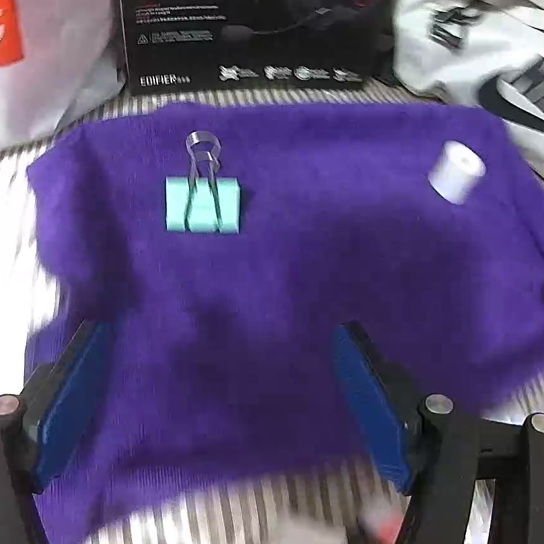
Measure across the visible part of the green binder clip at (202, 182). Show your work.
Actual size ≈ 4.0 cm
Edge pixels: (165, 182), (237, 182)
Size in pixels = 237 − 165 = 72 px
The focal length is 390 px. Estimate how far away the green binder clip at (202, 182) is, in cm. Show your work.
Distance = focal length × actual size / size in pixels = 390 × 4.0 / 72 = 21.7 cm
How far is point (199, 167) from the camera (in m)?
0.247
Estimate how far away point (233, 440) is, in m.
0.158
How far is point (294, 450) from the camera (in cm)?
15.7
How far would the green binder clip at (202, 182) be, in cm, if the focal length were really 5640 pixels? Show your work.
Distance = focal length × actual size / size in pixels = 5640 × 4.0 / 72 = 313.3 cm
